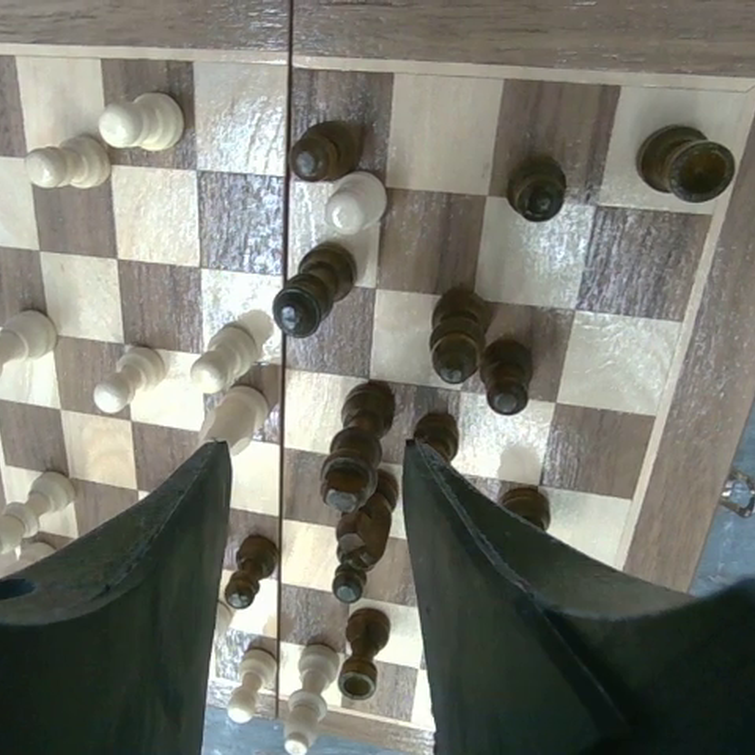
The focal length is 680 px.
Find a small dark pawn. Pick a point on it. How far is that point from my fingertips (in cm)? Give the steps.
Where the fingertips would meet: pixel (314, 459), depth ≈ 14.9 cm
Small dark pawn: pixel (255, 557), depth ≈ 25.2 cm
Forward = object depth - fingertip depth = 25.2 - 14.9 = 10.3 cm
Right of the fingertips ≈ -2.3 cm
Down from the fingertips ≈ 4.9 cm
Straight-line distance = √(forward² + right² + down²) = √(10.3² + (-2.3)² + 4.9²) = 11.6 cm
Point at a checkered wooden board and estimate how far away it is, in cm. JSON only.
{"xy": [143, 258], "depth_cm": 22.4}
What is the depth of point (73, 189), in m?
0.221
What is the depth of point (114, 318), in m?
0.236
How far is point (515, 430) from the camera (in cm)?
21.9
